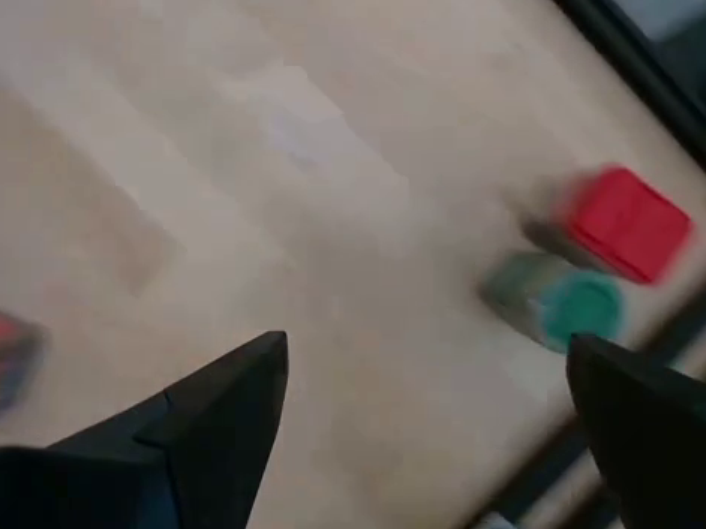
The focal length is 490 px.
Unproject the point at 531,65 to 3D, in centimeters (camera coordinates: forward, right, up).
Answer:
(32.9, 12.3, 13.8)

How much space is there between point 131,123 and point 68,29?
7.1 cm

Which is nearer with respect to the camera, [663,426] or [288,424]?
[663,426]

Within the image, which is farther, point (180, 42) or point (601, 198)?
point (180, 42)

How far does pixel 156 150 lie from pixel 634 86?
0.331 metres

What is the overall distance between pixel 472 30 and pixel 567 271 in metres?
0.186

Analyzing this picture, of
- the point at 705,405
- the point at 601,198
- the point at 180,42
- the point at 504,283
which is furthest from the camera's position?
the point at 180,42

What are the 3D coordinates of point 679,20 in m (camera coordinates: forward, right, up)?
(0.312, 0.219, 0.164)

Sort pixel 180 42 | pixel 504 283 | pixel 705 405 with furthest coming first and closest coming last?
pixel 180 42 → pixel 504 283 → pixel 705 405

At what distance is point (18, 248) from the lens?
1.109 feet

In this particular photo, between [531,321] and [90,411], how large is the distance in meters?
0.301

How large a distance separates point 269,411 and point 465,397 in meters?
0.278

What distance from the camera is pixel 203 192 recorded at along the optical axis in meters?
0.336

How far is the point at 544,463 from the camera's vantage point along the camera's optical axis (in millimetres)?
336

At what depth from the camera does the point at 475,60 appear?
32.9cm

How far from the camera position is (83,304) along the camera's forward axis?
34.1cm

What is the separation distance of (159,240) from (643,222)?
0.302m

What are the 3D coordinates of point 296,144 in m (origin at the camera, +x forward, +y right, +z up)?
(0.333, -0.038, 0.081)

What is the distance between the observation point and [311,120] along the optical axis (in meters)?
0.332

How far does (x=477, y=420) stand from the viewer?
347 mm

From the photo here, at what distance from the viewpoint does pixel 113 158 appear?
0.334 metres

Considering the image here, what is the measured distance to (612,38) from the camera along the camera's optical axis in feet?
1.027

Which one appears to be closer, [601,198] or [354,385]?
[601,198]
